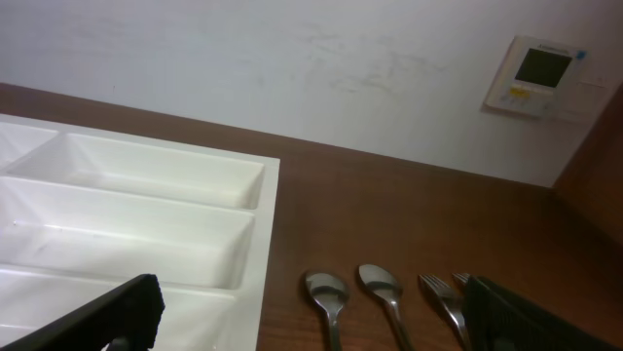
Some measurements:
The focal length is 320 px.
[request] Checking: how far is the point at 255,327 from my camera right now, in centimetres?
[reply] about 21.2 cm
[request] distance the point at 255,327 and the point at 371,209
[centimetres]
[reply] about 28.8 cm
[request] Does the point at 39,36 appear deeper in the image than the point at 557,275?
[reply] yes
